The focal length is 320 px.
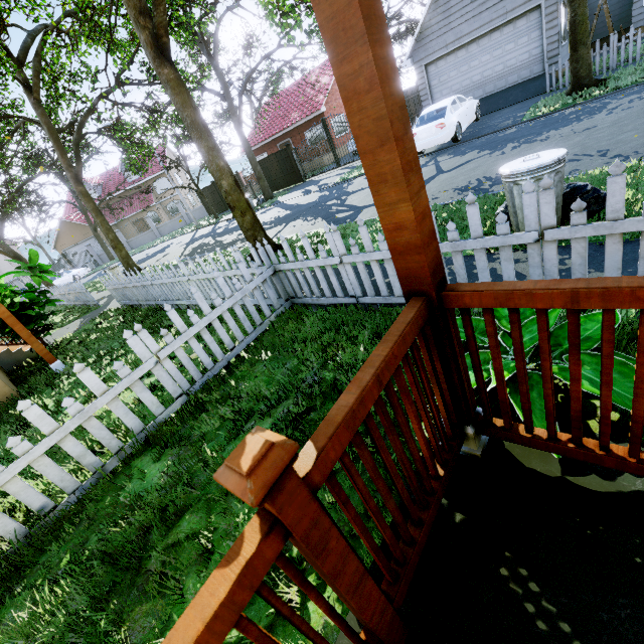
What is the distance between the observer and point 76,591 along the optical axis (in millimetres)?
2174

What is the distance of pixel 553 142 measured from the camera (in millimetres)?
7613

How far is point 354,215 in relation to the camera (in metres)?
9.38

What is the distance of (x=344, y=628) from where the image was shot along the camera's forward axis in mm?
938

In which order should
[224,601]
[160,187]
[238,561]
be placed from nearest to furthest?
1. [224,601]
2. [238,561]
3. [160,187]

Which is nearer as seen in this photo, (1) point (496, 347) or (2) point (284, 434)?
(1) point (496, 347)

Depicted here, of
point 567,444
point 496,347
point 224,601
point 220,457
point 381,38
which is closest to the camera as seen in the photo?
point 224,601

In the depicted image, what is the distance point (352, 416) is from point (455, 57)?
20718 millimetres

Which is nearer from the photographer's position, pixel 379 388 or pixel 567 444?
pixel 379 388

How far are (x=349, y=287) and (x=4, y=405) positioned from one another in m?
7.14

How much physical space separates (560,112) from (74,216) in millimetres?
47444

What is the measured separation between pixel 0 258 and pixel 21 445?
57.3m

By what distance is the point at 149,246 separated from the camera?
3122 centimetres

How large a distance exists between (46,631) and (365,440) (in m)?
2.40

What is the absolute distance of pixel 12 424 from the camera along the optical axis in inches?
219

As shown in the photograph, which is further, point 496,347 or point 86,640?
point 86,640

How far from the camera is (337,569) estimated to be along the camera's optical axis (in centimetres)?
85

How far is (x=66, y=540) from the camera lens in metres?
2.75

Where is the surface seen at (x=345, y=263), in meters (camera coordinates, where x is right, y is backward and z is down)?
(0.28, -3.86, -0.71)

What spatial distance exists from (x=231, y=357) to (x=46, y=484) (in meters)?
2.34

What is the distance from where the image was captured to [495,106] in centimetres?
1477

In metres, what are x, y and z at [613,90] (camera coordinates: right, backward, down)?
(8.54, -9.44, -6.80)

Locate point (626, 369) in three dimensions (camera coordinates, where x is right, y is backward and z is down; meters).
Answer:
(1.47, -1.55, 0.23)
